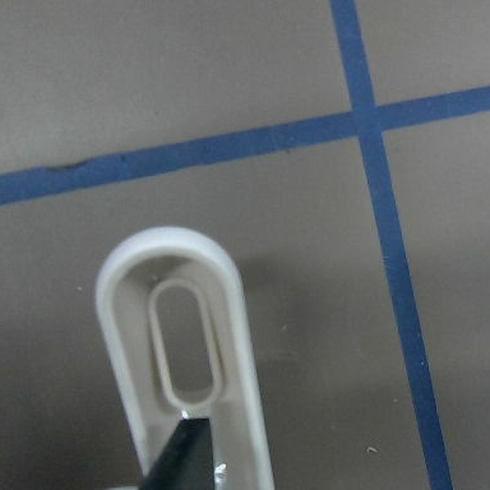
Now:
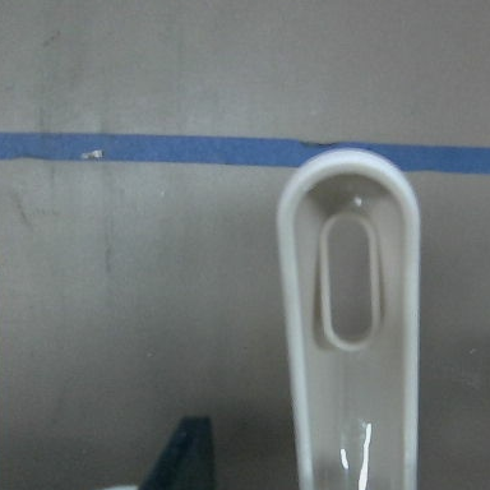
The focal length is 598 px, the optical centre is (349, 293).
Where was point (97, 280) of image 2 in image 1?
out of view
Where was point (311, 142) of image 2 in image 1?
[59, 165]
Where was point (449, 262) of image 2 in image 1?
[237, 250]
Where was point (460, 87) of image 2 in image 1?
[197, 77]
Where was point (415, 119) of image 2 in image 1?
[161, 118]
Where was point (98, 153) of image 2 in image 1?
out of view
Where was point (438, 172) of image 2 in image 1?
[200, 166]
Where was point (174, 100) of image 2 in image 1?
out of view
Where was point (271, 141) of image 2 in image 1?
[15, 174]
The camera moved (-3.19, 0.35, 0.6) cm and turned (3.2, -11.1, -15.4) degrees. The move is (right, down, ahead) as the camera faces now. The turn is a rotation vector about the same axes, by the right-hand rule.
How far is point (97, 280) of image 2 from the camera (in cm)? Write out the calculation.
Same point in image 1: out of view, so can't triangulate
Estimated depth ≈ 22.6 cm
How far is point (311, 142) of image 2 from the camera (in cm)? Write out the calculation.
Same point in image 1: (59, 165)
Lens distortion: small
With the camera's turn undone = (59, 165) rotated by (-3.2, 11.1, 15.4) degrees = (228, 154)
Shift in x = 228 − 311 = -83 px
Pixels from centre = 228 − 349 = -121 px
Depth = (focal length × move right − pixels from centre × move ahead) / shift = (598 × (-3.19) − (-121) × 0.6) / (-83) = (-1907.62 − (-72.6)) / (-83) = -1835.02 / (-83) = 22.1 cm
